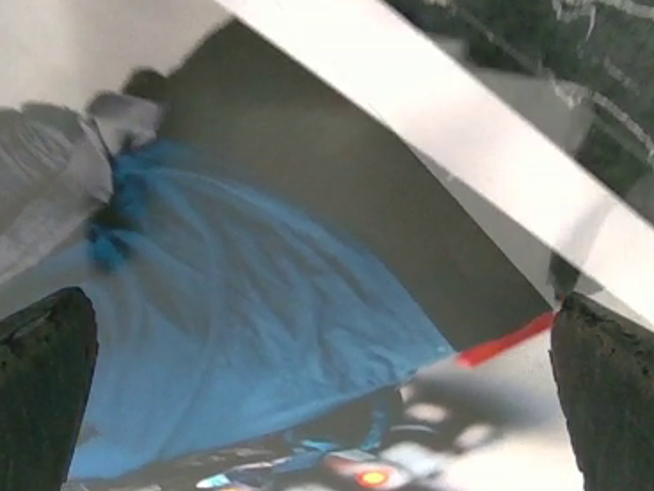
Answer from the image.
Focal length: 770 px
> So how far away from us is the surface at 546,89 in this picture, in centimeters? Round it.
13
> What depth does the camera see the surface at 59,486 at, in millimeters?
132
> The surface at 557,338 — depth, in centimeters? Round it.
15
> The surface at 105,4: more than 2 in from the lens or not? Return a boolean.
True
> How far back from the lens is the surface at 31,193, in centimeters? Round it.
14
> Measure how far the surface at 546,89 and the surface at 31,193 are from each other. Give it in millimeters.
94
